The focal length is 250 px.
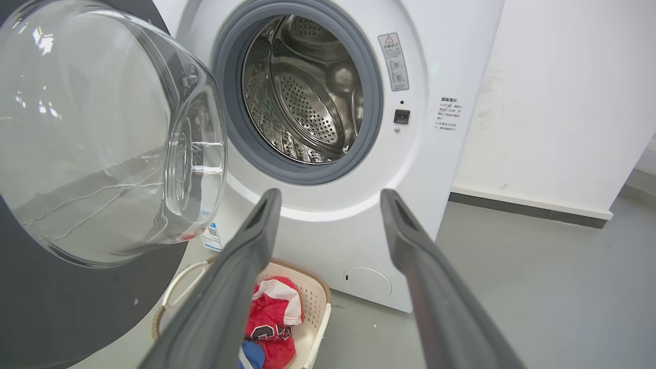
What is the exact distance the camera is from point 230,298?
66 mm

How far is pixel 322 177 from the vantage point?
509 millimetres

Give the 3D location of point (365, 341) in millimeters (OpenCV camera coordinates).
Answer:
(88, 360, 560)

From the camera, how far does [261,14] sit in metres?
0.408

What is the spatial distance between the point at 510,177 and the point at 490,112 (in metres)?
0.260

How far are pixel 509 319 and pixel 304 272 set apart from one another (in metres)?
0.525

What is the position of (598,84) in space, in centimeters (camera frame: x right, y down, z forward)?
(82.1, -29.0, 71.5)

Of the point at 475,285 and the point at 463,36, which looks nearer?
the point at 463,36

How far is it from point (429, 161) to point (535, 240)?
74.9cm

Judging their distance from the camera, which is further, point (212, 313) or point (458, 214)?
point (458, 214)

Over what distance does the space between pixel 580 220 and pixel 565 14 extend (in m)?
0.714

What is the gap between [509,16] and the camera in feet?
2.354

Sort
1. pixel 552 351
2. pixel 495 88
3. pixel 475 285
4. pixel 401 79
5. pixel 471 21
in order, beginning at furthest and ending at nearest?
pixel 495 88, pixel 475 285, pixel 552 351, pixel 401 79, pixel 471 21

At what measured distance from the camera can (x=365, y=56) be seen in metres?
0.379

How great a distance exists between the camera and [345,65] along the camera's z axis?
75.4 cm

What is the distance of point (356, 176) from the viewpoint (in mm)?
481

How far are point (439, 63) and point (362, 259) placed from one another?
1.320 ft

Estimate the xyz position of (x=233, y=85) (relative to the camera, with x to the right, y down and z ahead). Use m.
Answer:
(-0.191, -0.198, 0.520)

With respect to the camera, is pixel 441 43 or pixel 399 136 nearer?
pixel 441 43

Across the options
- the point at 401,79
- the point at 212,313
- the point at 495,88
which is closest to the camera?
the point at 212,313

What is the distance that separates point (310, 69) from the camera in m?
0.786

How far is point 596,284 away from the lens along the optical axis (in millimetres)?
680

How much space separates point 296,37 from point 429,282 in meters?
0.824
